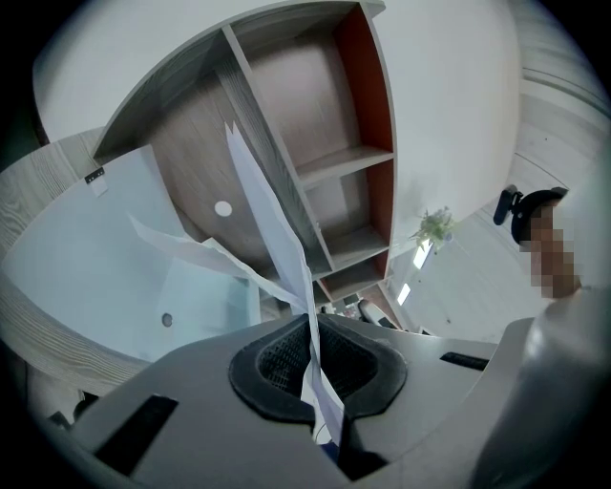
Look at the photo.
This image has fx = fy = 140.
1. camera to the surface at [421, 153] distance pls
~373 millimetres
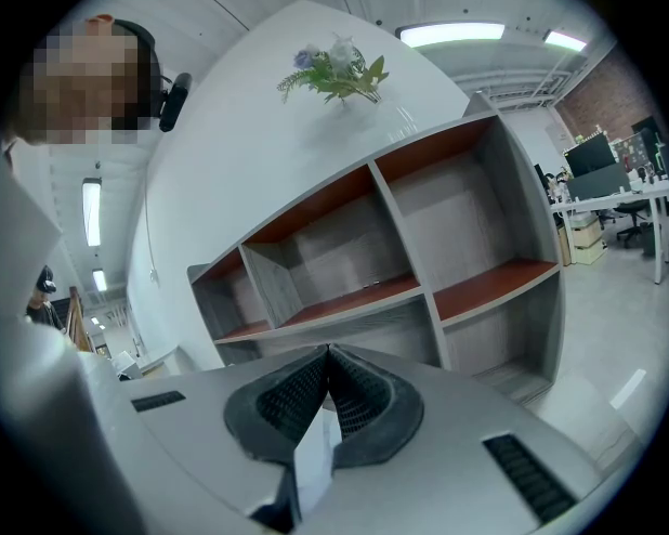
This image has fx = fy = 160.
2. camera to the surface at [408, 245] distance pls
~222 millimetres
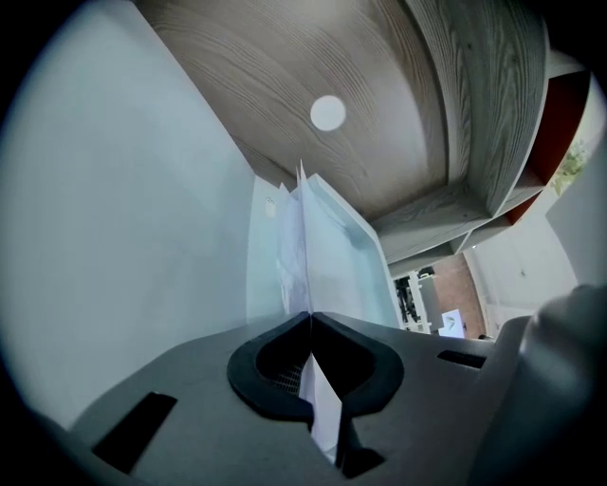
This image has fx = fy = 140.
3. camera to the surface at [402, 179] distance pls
~262 millimetres
